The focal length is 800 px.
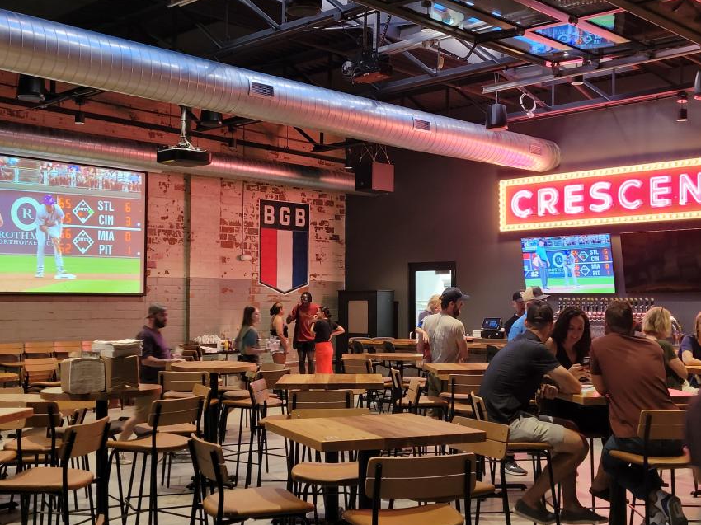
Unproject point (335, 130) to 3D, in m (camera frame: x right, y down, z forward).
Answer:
(-0.19, -1.61, 9.76)

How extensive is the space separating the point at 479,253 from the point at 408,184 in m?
2.10

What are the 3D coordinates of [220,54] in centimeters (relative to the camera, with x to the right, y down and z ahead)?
(-157, -251, 964)

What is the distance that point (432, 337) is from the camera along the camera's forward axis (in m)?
7.79

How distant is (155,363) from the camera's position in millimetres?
7364

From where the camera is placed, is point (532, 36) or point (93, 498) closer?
point (93, 498)

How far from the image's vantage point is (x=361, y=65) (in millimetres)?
8583

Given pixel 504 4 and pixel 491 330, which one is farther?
pixel 491 330

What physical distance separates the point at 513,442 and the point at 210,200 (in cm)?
1007

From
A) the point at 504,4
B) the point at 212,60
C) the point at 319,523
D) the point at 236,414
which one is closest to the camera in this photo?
the point at 319,523

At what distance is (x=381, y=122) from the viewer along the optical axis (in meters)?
10.0

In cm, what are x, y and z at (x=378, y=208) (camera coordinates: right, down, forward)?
(54, -106, 1549)

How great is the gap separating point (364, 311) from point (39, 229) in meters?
5.89

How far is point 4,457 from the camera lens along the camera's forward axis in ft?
14.7

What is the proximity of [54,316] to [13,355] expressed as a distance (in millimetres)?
828

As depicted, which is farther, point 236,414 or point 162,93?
point 236,414

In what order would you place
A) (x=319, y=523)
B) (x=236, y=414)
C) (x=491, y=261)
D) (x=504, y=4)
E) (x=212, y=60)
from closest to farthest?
(x=319, y=523), (x=504, y=4), (x=212, y=60), (x=236, y=414), (x=491, y=261)

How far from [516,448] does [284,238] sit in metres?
10.7

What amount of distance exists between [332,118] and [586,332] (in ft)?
15.3

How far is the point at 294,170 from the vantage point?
13862 mm

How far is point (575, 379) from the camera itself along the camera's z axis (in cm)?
469

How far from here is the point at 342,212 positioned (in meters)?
16.1

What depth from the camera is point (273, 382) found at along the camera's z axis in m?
6.98
